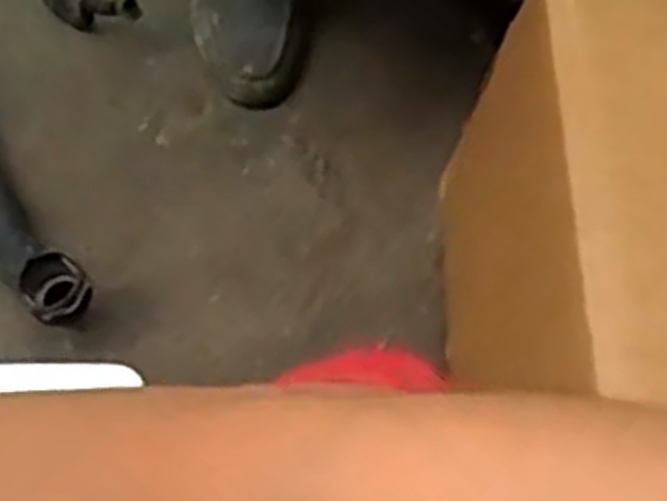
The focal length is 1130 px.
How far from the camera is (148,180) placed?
1.01 m

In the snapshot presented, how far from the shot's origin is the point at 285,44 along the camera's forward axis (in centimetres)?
102.7

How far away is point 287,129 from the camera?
3.347 ft

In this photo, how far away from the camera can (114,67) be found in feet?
3.50

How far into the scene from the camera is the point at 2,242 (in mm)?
958

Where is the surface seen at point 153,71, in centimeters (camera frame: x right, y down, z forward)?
(-17.2, -17.1, 106.3)

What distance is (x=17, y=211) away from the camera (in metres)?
0.95

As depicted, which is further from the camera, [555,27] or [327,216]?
[327,216]

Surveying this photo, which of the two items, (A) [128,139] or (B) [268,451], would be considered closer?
(B) [268,451]

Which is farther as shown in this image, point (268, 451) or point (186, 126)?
point (186, 126)

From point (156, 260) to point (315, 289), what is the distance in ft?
0.46

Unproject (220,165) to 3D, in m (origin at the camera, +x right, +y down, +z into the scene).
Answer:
(-0.103, -0.078, 1.021)

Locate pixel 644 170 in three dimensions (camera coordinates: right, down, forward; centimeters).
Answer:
(17.2, -4.5, 63.2)

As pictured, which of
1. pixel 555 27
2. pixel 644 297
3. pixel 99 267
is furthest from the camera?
pixel 99 267

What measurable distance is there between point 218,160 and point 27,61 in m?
0.21

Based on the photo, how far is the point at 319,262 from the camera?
0.99 metres

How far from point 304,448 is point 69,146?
2.578ft

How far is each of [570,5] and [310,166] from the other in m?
0.36

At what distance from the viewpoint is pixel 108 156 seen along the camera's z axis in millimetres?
1013

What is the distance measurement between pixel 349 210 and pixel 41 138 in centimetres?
28.5

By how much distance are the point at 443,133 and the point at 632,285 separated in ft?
1.53

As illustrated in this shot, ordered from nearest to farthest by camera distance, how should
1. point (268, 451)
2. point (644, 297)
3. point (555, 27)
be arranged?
point (268, 451), point (644, 297), point (555, 27)

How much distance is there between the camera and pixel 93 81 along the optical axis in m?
1.06
